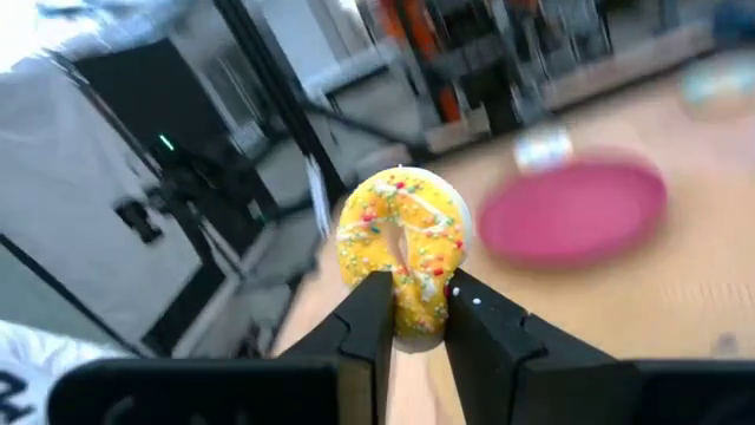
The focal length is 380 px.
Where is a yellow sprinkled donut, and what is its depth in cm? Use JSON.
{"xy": [405, 198], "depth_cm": 10.5}
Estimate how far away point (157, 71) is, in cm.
290.0
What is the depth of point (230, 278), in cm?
300.4
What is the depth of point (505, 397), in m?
0.065
